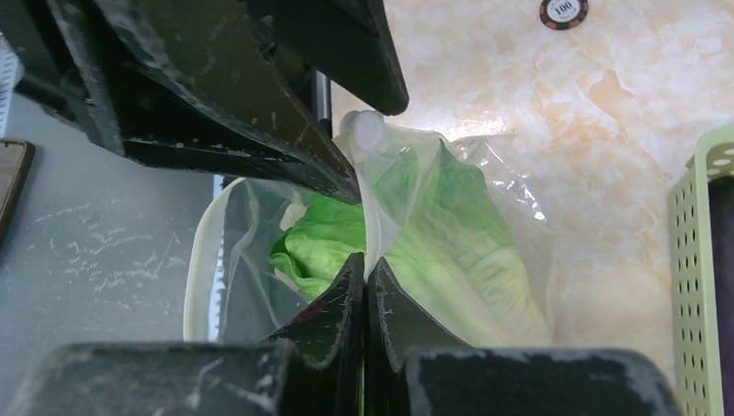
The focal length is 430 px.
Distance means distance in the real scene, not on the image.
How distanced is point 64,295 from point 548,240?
505 millimetres

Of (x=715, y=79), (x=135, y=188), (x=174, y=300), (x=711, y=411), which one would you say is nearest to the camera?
(x=711, y=411)

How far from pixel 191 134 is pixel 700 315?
0.277m

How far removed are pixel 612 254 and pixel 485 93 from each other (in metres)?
0.168

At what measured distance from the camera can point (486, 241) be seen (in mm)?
222

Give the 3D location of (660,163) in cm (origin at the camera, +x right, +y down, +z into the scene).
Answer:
(22.2, -3.4, 31.1)

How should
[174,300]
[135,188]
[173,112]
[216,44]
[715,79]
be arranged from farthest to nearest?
[135,188]
[174,300]
[715,79]
[173,112]
[216,44]

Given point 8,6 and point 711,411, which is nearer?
point 8,6

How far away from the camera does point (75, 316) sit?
1.515 feet

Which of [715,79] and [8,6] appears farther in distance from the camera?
[715,79]

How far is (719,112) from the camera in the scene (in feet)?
1.001

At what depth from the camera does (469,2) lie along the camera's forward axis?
0.395 m

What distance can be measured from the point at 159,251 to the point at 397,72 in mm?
383

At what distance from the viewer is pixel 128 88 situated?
0.093 meters

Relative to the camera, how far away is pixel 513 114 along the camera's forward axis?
0.358 meters

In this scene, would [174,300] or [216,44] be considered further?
[174,300]

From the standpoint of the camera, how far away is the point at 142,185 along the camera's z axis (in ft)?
1.555

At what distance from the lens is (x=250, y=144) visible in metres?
0.125

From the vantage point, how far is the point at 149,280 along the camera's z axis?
1.443 ft

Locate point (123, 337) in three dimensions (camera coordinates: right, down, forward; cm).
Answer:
(-24.5, 13.0, 43.3)

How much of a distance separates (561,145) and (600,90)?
0.056 m

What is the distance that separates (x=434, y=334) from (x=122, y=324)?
454 millimetres

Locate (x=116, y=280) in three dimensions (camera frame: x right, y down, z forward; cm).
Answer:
(-26.6, 7.6, 45.4)
